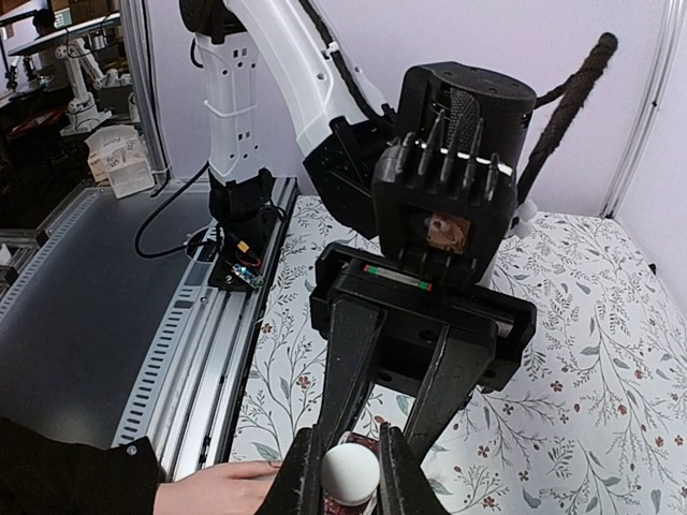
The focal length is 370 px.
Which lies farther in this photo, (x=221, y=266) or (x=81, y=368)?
(x=221, y=266)

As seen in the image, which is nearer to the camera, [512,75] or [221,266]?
[221,266]

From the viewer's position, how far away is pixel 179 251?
1.852 feet

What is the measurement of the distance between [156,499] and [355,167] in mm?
330

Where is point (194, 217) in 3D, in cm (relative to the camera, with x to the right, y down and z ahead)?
(-27.9, -7.0, 64.2)

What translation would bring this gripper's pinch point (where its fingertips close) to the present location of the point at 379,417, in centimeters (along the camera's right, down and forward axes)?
(3.6, 12.3, 27.2)

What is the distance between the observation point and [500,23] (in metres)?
0.50

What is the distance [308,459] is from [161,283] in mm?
510

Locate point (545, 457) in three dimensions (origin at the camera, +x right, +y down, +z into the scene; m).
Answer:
(0.221, 0.223, 0.317)

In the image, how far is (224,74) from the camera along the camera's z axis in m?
0.34

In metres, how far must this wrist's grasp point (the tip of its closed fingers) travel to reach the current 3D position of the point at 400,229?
0.06

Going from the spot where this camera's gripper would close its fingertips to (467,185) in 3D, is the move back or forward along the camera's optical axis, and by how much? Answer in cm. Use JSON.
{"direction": "back", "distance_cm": 1.8}

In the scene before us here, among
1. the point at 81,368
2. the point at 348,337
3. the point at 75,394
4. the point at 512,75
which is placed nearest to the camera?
the point at 348,337

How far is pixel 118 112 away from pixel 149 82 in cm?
61.3

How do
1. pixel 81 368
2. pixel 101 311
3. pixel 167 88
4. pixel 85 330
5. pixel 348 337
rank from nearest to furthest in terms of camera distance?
pixel 348 337, pixel 81 368, pixel 85 330, pixel 101 311, pixel 167 88

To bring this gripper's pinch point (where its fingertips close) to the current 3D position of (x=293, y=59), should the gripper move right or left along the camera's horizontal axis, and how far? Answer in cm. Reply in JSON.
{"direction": "left", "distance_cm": 4.0}

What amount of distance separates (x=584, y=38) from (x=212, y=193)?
2.294 ft

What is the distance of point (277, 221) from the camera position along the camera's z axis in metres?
0.62

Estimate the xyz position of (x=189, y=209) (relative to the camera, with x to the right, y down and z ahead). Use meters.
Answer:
(-0.298, -0.087, 0.657)

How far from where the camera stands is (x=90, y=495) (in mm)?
227

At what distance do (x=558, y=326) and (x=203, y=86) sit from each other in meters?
0.73

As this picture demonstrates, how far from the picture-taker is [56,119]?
6.637ft

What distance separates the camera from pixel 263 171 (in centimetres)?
46.3

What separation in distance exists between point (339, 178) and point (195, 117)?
0.55 m

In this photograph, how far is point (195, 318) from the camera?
0.46 meters

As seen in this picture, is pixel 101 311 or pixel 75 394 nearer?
pixel 75 394

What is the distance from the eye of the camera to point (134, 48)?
53.0 centimetres
